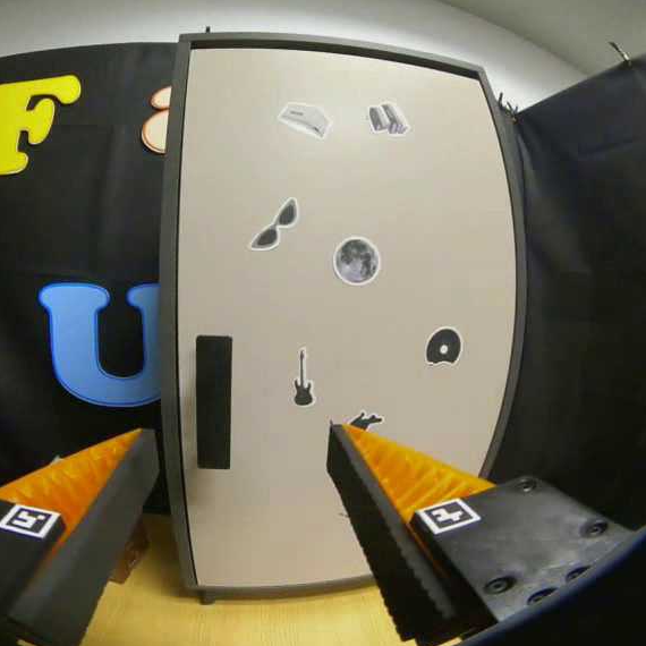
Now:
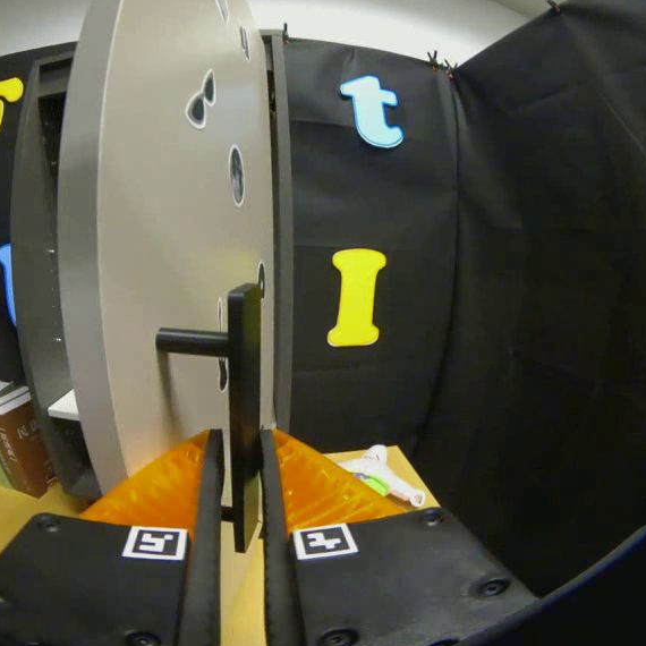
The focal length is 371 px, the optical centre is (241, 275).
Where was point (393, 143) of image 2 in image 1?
hidden
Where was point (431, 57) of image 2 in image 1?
[498, 99]
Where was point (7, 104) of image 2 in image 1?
[59, 106]
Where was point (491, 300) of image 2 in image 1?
[557, 339]
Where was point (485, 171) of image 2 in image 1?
[551, 215]
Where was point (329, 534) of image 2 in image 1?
on the gripper
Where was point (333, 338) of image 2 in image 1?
hidden
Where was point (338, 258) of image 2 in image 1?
hidden
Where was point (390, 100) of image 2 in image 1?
hidden
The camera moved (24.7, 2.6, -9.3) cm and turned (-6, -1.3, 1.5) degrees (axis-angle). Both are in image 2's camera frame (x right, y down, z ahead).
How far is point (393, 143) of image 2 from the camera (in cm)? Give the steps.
In image 1: hidden, so can't triangulate
Estimated depth ≈ 94.0 cm
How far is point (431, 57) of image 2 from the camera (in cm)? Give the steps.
In image 1: (498, 99)
Lens distortion: too large to triangulate
Estimated depth ≈ 91.6 cm
